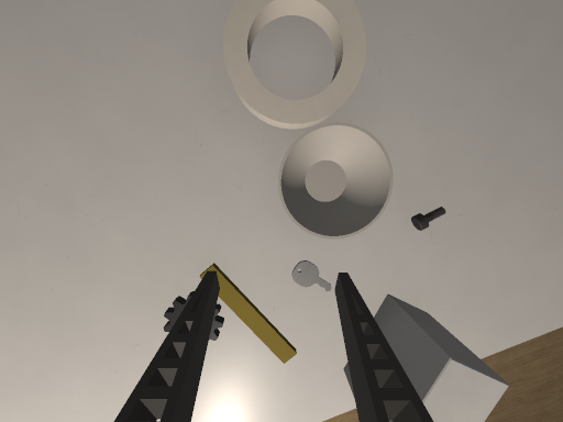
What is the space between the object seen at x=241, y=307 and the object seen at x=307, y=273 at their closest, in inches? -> 2
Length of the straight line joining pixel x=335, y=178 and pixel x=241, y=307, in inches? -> 6
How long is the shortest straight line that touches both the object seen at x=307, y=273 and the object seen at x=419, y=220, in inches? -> 4
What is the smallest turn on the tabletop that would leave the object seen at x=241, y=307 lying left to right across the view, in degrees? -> 50
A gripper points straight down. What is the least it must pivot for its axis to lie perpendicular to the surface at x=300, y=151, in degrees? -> 59
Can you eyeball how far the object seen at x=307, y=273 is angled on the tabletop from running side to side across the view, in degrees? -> 33
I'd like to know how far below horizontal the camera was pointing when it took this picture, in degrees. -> 81
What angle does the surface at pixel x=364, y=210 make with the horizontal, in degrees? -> 59
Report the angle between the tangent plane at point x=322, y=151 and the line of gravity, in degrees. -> 40
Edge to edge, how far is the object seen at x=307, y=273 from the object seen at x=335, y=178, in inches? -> 2
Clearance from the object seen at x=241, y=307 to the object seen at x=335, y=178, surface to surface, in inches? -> 4
